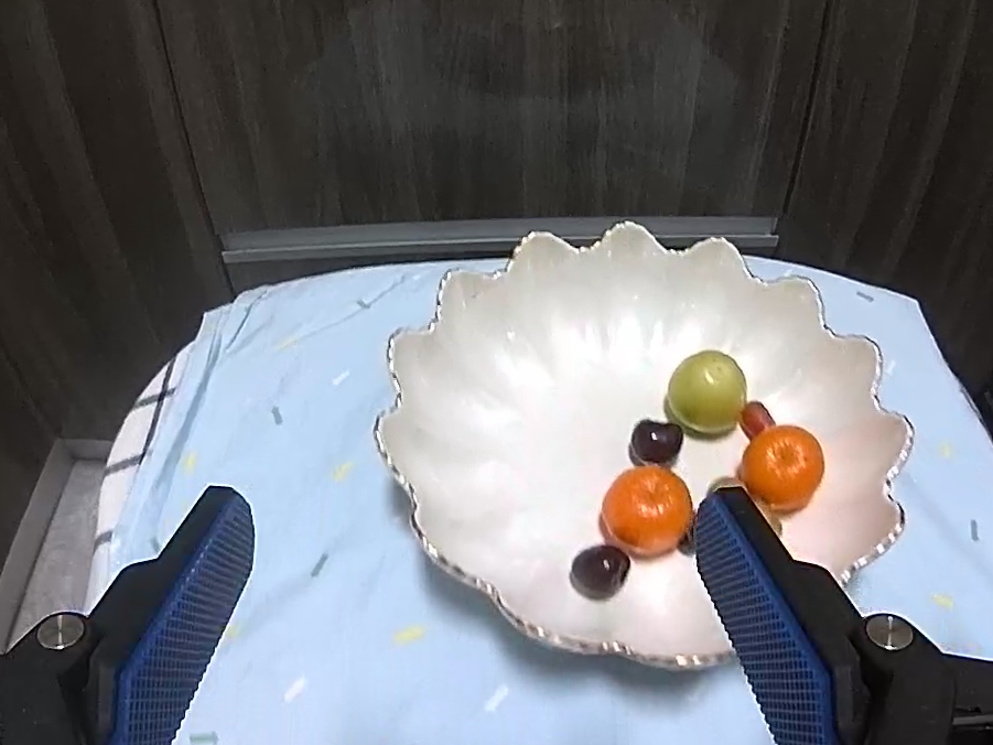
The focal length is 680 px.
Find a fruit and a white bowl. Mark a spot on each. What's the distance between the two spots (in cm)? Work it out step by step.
Fruit: at (704, 395), depth ≈ 36.7 cm
White bowl: at (533, 375), depth ≈ 42.2 cm
Gap across the image ≈ 9.4 cm
Depth gap = 42.2 - 36.7 = 5.5 cm
Distance = sqrt(gap across the image^2 + depth gap^2) = sqrt(9.4^2 + 5.5^2) = 10.9 cm
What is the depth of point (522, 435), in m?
0.396
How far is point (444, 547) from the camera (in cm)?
28.1
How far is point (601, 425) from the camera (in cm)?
39.9
